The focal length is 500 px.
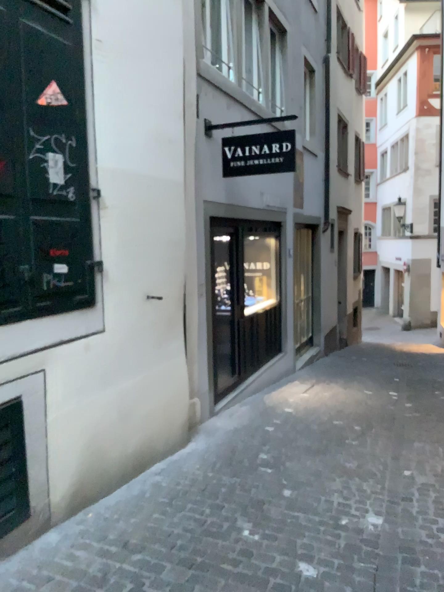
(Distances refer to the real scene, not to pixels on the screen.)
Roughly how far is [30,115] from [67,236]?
2.06 ft

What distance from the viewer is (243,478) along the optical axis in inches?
137

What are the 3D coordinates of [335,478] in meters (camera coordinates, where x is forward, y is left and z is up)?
(3.62, -0.83, -1.37)

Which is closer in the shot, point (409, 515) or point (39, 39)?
point (39, 39)

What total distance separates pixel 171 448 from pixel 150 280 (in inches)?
57.4

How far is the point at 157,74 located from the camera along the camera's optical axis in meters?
3.47

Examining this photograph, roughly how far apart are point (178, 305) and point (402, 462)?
2.22 metres

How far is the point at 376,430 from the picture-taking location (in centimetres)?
486

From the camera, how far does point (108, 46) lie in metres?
2.98

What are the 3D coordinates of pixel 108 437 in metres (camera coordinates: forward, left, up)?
(3.13, 0.70, -0.93)

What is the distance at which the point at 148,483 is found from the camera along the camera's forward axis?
3.35 metres

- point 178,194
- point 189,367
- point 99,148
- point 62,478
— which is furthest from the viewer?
point 189,367

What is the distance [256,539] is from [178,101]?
9.97ft

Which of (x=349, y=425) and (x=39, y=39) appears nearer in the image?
(x=39, y=39)

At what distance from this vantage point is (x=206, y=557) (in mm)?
2482

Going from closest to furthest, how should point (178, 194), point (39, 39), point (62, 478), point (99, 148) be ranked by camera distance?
point (39, 39) → point (62, 478) → point (99, 148) → point (178, 194)

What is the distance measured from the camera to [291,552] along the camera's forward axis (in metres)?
2.58

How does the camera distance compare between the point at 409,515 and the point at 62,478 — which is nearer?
the point at 62,478

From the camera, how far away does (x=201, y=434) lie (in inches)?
176

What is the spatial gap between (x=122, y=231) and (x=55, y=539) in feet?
5.84

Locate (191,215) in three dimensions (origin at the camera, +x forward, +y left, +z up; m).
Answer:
(4.65, 0.27, 0.69)

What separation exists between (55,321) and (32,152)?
2.83ft

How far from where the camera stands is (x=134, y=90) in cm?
323
